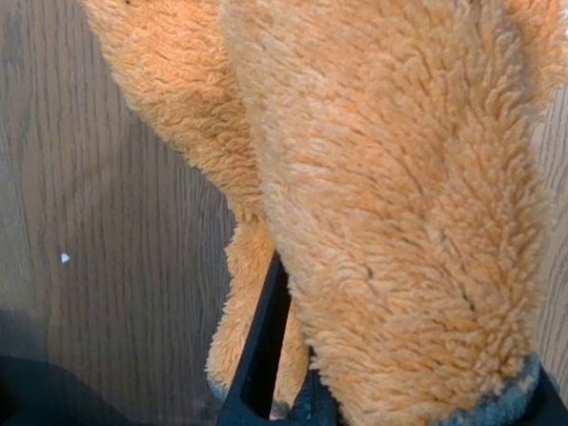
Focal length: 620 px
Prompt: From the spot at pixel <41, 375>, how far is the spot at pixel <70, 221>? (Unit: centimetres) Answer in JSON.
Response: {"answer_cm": 14.7}

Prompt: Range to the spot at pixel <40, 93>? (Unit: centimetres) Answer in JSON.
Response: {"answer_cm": 42.9}

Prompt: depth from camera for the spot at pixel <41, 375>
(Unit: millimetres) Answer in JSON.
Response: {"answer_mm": 517}

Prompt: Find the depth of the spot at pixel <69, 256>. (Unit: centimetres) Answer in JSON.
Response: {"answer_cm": 47.4}

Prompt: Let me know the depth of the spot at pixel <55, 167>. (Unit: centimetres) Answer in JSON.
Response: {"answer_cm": 44.7}

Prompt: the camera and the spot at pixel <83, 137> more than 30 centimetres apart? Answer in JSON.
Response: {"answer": true}

